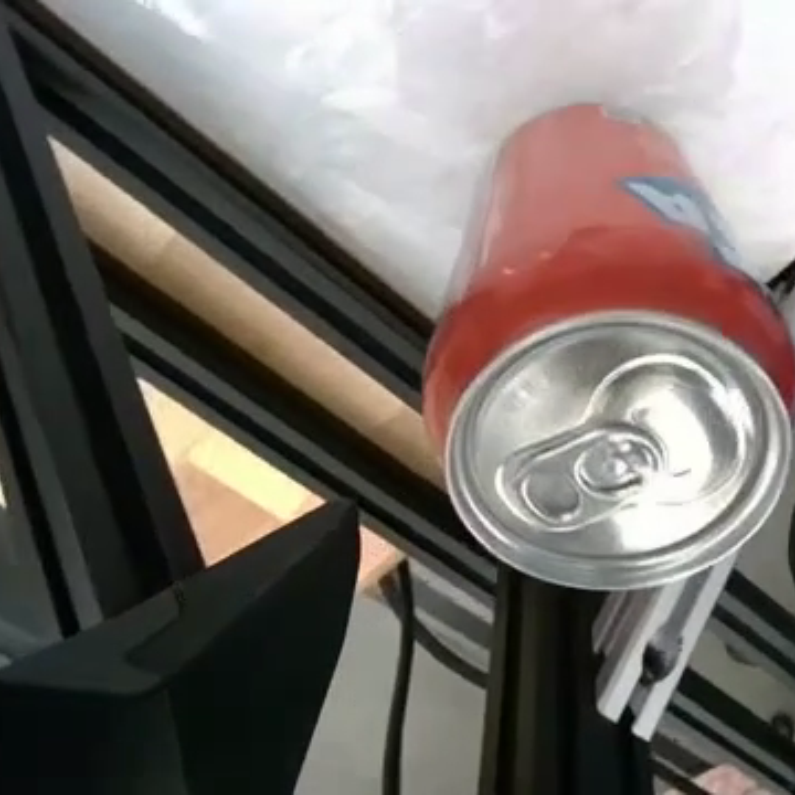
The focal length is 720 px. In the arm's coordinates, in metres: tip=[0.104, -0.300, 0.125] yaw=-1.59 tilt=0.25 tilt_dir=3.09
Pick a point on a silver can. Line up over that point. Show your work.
Silver can: pixel (617, 462)
Where the gripper would land: (563, 470)
Gap right in the image: about 0.009 m
Gap up in the image: about 0.002 m
Image right, in the arm's axes = (cos(yaw), sin(yaw)) = (cos(-1.59), sin(-1.59)) = (-0.019, -1.000)
Image up, in the arm's axes = (-sin(yaw), cos(yaw)) = (1.000, -0.019)
Move = gap right * image right + gap up * image up = 0.009 * (-0.019, -1.000) + 0.002 * (1.000, -0.019) = (0.002, -0.009) m
Target = tip + move = (0.104, -0.300) + (0.002, -0.009) = (0.106, -0.309) m
Length of the move = sqrt(0.002^2 + (-0.009)^2) = 0.009 m
Lined up before moving (within 0.02 m)? 0.009 < 0.02, so yes
